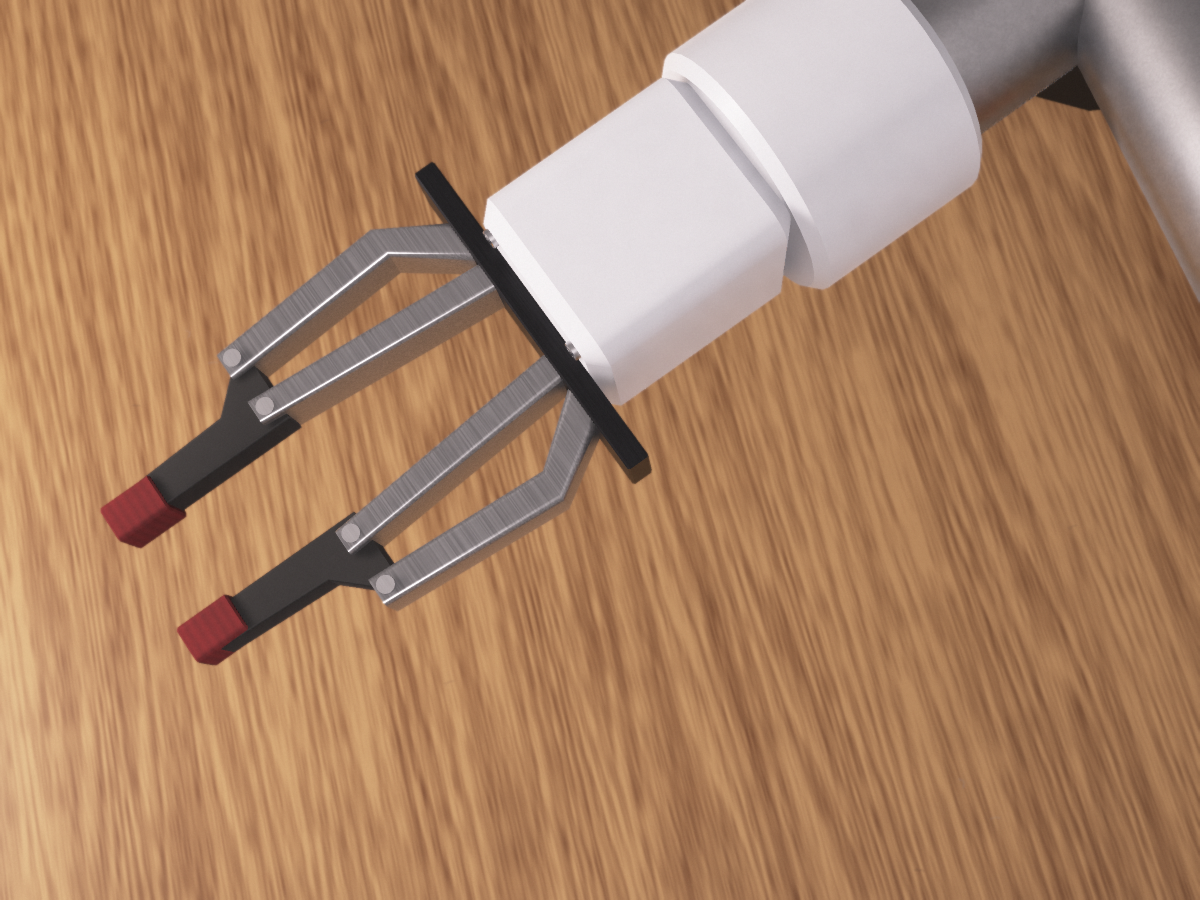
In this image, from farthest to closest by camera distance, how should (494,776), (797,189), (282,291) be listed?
(282,291) > (494,776) > (797,189)

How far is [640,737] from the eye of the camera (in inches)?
23.60

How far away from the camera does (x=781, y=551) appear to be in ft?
2.043

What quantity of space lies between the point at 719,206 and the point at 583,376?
0.051 m

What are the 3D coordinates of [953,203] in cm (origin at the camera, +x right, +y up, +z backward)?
(15.2, 10.6, -67.2)

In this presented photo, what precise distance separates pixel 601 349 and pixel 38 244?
397mm

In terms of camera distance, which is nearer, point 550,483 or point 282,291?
point 550,483

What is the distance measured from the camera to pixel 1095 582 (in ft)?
2.028

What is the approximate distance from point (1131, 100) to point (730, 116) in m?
0.093

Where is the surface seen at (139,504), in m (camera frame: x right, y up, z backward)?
(-0.111, -0.013, -0.378)

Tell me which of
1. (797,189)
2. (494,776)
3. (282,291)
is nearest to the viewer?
(797,189)

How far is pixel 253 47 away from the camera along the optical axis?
69.8 centimetres

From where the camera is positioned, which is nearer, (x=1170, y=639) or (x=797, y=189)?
(x=797, y=189)

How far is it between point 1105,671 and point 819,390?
0.158 metres

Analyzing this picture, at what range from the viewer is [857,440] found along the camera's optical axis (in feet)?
2.092

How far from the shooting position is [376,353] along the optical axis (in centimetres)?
38.0

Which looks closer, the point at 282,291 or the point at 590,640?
the point at 590,640

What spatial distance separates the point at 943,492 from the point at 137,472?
0.326 m

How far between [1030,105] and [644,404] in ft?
0.724

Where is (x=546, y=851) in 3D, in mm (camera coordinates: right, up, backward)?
(-20, -150, -586)

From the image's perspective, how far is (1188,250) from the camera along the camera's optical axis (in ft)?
1.147

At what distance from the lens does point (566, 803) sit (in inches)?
23.29

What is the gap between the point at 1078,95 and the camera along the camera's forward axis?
406mm
